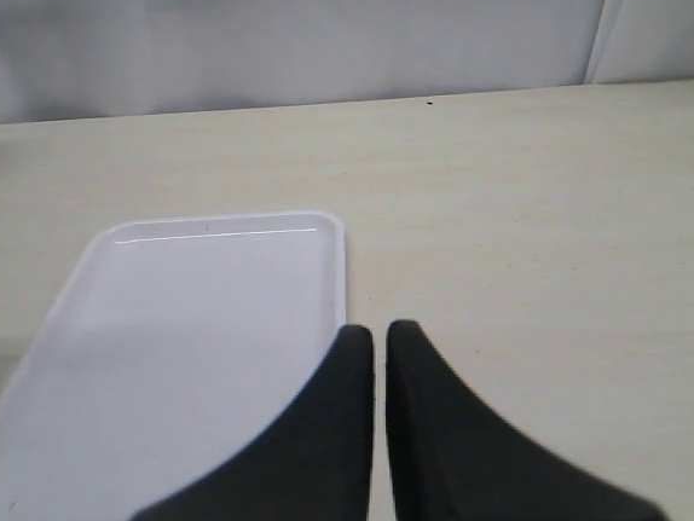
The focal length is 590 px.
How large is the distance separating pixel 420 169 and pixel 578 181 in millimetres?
137

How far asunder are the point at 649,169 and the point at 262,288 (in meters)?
0.351

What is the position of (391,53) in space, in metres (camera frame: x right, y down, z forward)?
(0.048, -0.227, 0.644)

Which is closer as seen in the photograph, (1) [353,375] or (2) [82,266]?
(1) [353,375]

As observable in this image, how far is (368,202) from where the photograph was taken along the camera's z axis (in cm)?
50.5

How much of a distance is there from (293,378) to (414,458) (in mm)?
286

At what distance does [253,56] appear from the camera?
65.0cm

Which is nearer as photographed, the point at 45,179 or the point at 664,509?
the point at 664,509

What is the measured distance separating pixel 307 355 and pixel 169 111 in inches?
17.38

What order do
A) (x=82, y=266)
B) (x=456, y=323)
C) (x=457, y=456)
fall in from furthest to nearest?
(x=82, y=266)
(x=456, y=323)
(x=457, y=456)

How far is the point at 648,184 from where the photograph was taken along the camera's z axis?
19.56 inches

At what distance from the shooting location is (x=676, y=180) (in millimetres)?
499

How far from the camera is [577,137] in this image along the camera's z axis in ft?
1.888

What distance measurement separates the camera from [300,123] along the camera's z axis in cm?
64.6

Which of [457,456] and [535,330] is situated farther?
[535,330]

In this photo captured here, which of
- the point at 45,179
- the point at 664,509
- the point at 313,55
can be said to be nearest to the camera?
the point at 664,509

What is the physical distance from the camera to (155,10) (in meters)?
0.621

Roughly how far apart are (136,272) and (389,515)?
0.263 metres

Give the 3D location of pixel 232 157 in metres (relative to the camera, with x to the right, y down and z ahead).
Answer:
(-0.114, -0.102, 0.590)

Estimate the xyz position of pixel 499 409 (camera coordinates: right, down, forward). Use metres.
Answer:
(0.083, 0.080, 0.328)

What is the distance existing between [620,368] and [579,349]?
24 millimetres

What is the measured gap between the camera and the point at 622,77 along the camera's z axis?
65.3cm

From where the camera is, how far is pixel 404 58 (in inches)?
25.49
